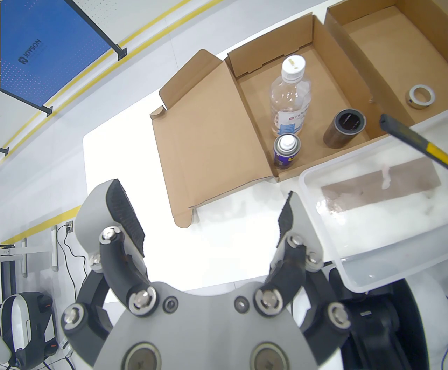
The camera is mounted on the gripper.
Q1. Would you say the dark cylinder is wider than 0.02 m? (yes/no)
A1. yes

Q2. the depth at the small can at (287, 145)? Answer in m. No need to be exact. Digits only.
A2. 0.28

